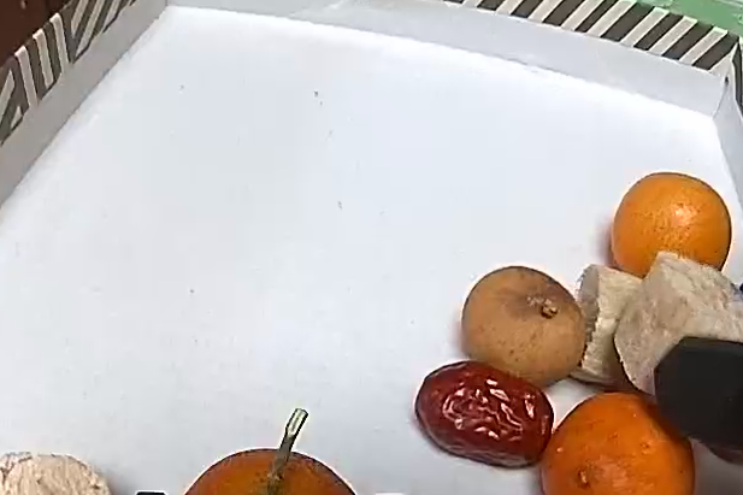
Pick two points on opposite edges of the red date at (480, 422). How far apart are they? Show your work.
True size: about 1.9 cm
Edges: (466, 459), (501, 371)
Size in the image = sqrt((501 - 466)^2 + (459 - 371)^2) = 95 px
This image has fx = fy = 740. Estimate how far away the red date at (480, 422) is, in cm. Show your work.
Depth = focal length * true size / size in the image = 740 * 1.9 / 95 = 14.8 cm
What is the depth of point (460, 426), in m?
0.14
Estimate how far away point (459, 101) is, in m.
0.23
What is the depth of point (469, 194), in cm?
20.2
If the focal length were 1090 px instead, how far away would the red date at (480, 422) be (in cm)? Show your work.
Depth = focal length * true size / size in the image = 1090 * 1.9 / 95 = 21.8 cm
